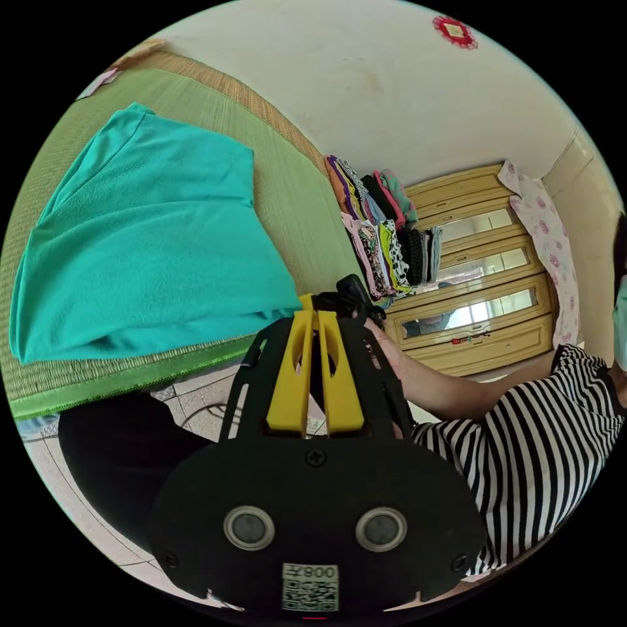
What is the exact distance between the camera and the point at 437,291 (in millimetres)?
1475

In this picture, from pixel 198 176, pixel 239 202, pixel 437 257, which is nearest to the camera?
pixel 198 176

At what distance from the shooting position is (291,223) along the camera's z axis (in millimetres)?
416

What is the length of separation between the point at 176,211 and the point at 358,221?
947 mm

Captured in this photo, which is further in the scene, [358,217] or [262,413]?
[358,217]

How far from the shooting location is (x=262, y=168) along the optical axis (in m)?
0.361

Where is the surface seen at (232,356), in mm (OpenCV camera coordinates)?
(-122, 54, 249)

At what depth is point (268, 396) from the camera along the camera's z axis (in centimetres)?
7.1

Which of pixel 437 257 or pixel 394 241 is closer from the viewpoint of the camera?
pixel 394 241

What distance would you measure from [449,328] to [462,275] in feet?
1.670

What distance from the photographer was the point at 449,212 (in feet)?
4.113

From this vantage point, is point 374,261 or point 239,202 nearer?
point 239,202

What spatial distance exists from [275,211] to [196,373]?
1.186 ft

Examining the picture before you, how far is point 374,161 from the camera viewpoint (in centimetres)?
106.1

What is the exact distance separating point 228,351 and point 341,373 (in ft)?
0.695

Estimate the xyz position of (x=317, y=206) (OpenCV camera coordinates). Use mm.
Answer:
(5, -418, 606)

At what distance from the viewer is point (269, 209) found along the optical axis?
0.352m

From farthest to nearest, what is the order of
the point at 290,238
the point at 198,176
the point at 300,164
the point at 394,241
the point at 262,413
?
the point at 394,241, the point at 300,164, the point at 290,238, the point at 198,176, the point at 262,413

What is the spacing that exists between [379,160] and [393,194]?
1.055 feet

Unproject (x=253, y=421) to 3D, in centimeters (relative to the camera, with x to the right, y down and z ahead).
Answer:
(-2.4, 3.9, 6.1)

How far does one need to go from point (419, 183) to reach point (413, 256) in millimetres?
959

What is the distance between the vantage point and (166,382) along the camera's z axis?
160mm

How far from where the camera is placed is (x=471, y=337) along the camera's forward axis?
4.445 ft
